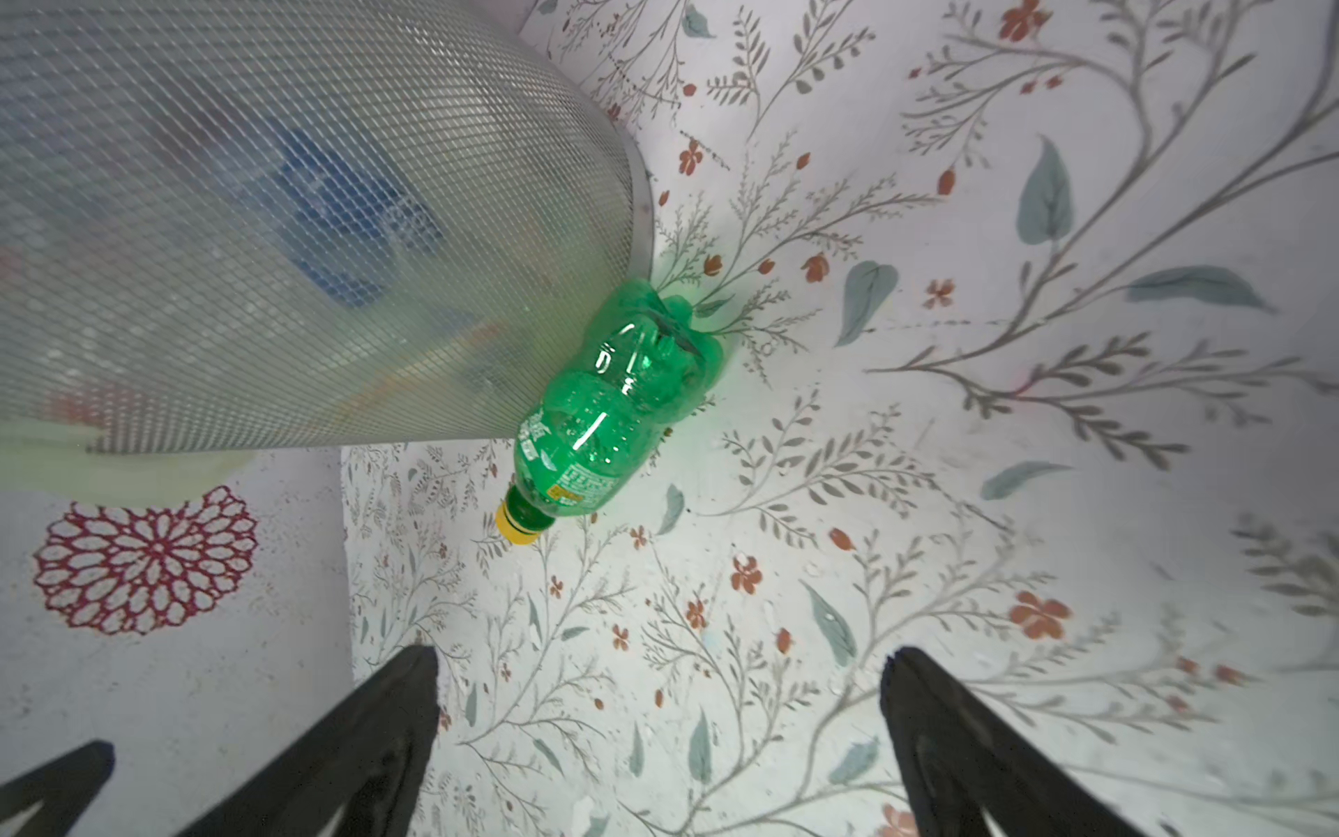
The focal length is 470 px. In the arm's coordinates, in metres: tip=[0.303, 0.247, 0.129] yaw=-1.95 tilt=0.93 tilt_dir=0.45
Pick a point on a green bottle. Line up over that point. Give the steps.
Green bottle: pixel (639, 376)
Where the gripper would land: (881, 580)
Offset right in the image: about -0.082 m
Offset up in the image: about 0.076 m
Image right, in the arm's axes = (cos(yaw), sin(yaw)) = (cos(-1.95), sin(-1.95)) = (-0.370, -0.929)
Image up, in the arm's axes = (-sin(yaw), cos(yaw)) = (0.929, -0.370)
Move = offset right * image right + offset up * image up = -0.082 * (-0.370, -0.929) + 0.076 * (0.929, -0.370) = (0.101, 0.048) m
New position = tip + move = (0.303, 0.247) + (0.101, 0.048) = (0.404, 0.295) m
Distance to move = sqrt(0.101^2 + 0.048^2) = 0.112 m
Already lined up (within 0.02 m)? 0.112 >= 0.02, so no
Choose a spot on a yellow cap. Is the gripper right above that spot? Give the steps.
Yellow cap: pixel (513, 533)
Where the gripper would land: (881, 580)
Offset right in the image: about -0.187 m
Offset up in the image: about 0.003 m
Image right, in the arm's axes = (cos(yaw), sin(yaw)) = (cos(-1.95), sin(-1.95)) = (-0.370, -0.929)
Image up, in the arm's axes = (-sin(yaw), cos(yaw)) = (0.929, -0.370)
Move = offset right * image right + offset up * image up = -0.187 * (-0.370, -0.929) + 0.003 * (0.929, -0.370) = (0.072, 0.173) m
New position = tip + move = (0.303, 0.247) + (0.072, 0.173) = (0.375, 0.420) m
Distance to move = sqrt(0.072^2 + 0.173^2) = 0.187 m
Lined up (within 0.02 m)? 0.187 >= 0.02, so no
